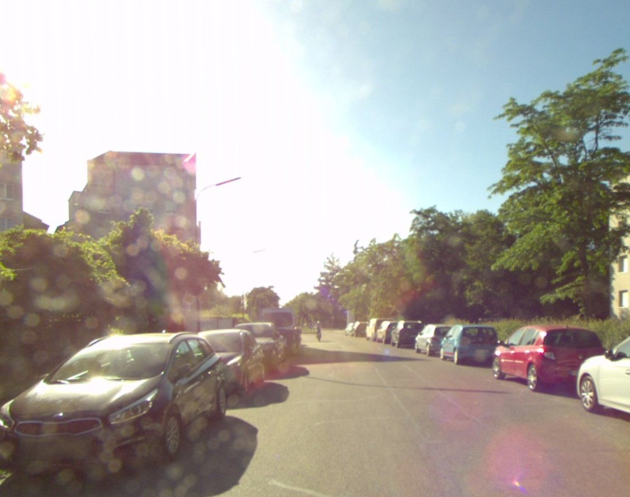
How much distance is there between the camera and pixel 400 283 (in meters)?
48.9

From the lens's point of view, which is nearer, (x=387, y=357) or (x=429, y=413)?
(x=429, y=413)

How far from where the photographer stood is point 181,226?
50593 mm

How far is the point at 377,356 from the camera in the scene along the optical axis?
23.2 m

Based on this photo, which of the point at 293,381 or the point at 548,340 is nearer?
the point at 548,340

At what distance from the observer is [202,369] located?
7.84m

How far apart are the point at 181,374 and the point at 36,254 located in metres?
11.6

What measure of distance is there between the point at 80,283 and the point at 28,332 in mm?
2234

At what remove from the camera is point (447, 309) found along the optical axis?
5129 cm

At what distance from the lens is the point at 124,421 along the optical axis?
5278 mm

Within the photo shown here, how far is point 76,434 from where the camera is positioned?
5.05 m

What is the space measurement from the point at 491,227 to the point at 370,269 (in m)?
22.2

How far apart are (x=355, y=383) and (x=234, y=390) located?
3.80 meters

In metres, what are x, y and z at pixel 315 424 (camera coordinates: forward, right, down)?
(8.00, 0.03, 2.88)

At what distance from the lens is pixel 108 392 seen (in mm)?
6029

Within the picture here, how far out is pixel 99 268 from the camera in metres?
20.3

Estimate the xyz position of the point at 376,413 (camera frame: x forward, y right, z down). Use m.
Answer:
(8.71, 1.13, 2.95)

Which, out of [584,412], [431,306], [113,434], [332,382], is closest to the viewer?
[113,434]

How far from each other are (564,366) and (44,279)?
1466 cm

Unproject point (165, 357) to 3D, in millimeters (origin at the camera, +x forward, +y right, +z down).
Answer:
(6881, -1963, 1484)

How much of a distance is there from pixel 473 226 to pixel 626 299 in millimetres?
16072

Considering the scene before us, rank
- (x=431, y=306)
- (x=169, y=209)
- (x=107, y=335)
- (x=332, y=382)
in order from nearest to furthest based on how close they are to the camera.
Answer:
(x=332, y=382) → (x=107, y=335) → (x=431, y=306) → (x=169, y=209)
